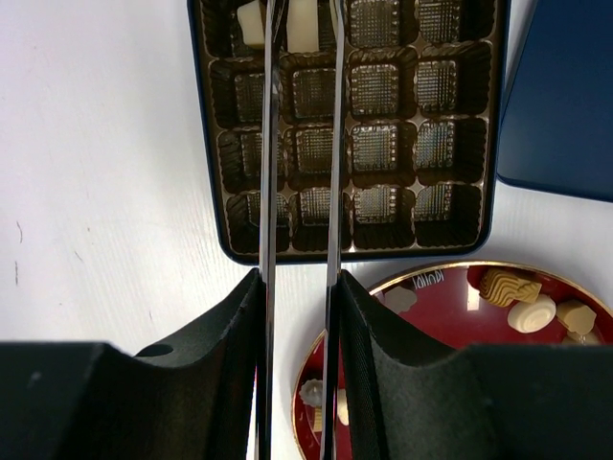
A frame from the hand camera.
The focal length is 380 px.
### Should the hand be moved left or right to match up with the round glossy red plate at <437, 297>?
right

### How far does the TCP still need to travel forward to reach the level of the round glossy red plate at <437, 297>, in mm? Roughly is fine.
79

